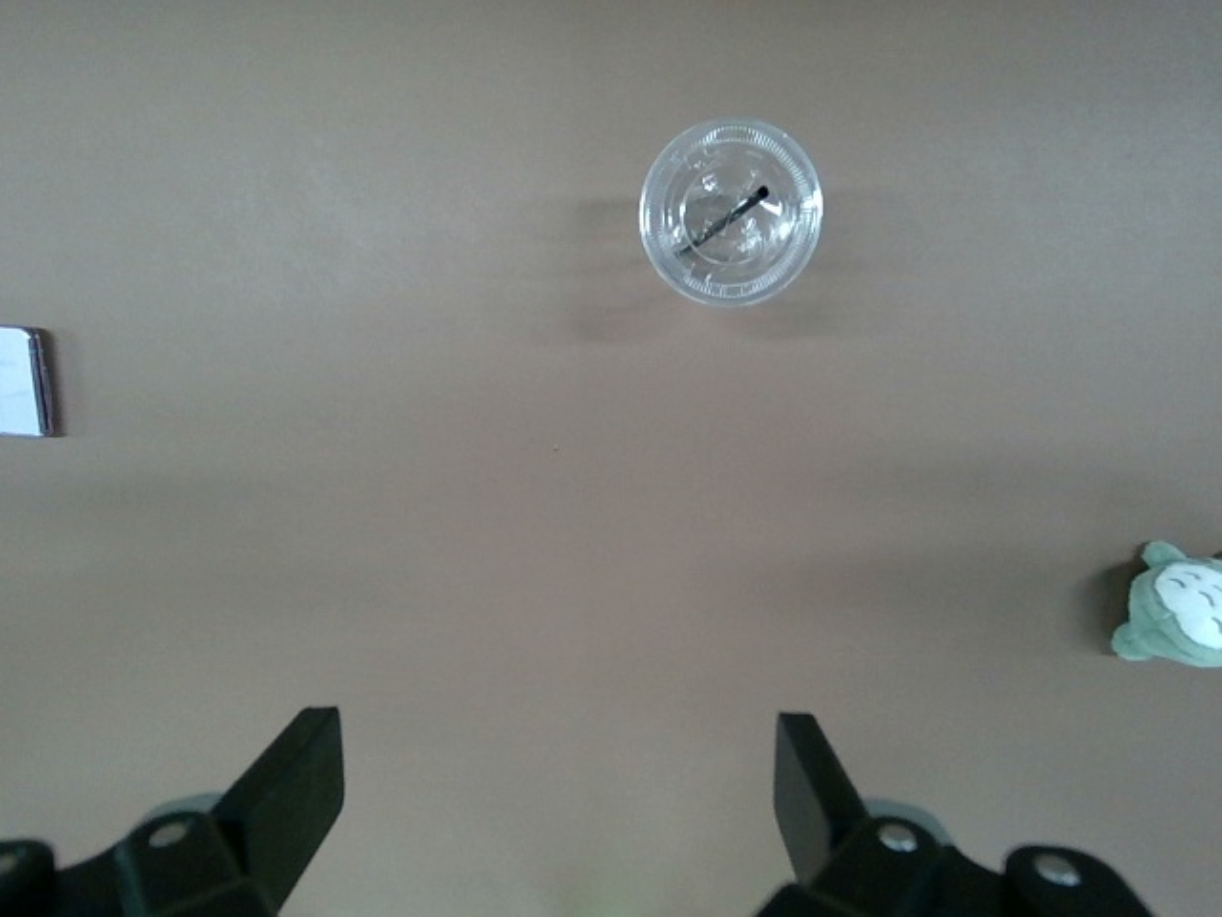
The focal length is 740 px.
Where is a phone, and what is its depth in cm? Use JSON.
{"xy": [27, 405], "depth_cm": 57.8}
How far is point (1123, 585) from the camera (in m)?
0.573
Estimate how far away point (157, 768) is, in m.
0.663
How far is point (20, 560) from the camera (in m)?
0.627
